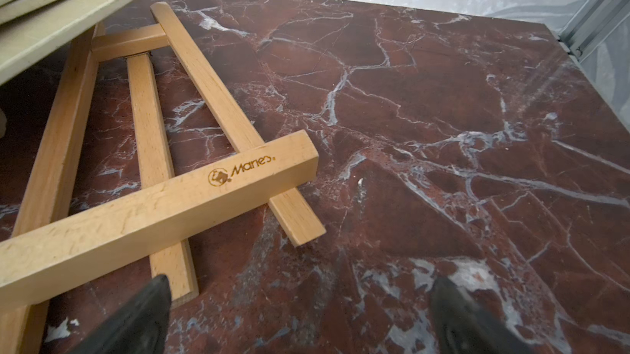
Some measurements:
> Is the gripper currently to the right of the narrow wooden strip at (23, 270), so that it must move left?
yep
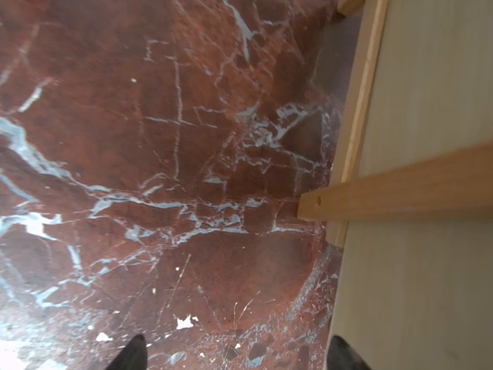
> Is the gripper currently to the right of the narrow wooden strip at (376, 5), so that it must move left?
nope
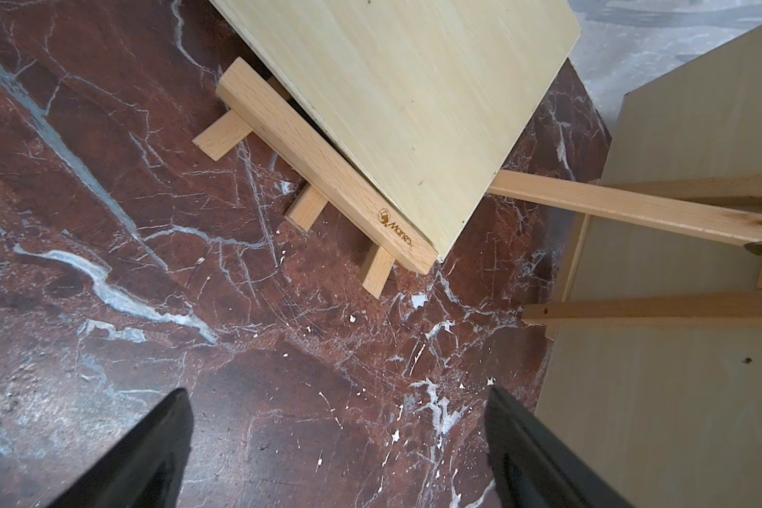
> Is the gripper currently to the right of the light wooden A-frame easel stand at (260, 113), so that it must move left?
yep
